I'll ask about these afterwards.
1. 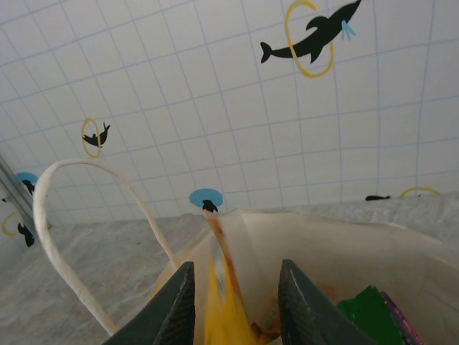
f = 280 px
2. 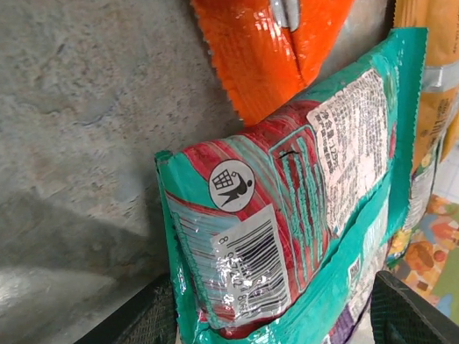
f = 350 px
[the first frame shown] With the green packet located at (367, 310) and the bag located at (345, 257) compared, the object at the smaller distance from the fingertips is the green packet.
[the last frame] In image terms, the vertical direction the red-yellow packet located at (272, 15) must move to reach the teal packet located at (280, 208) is down.
